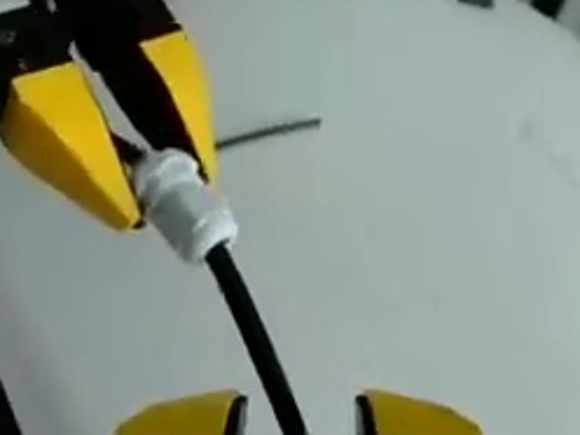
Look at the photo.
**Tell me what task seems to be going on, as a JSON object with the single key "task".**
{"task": "handling a black cable and a white fitting with two grippers, possibly to thread the cable through the fitting"}

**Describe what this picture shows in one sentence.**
Yellow-tipped gripper fingers at the upper left hold a white cylindrical fitting with a black cable running through it, while another pair of yellow fingertips shows at the bottom edge, all over a plain pale surface.

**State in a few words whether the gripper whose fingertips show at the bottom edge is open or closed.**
Open, with its fingers apart.

**What's the gland @ x=178, y=202's width (cm)?**
1.8 centimetres

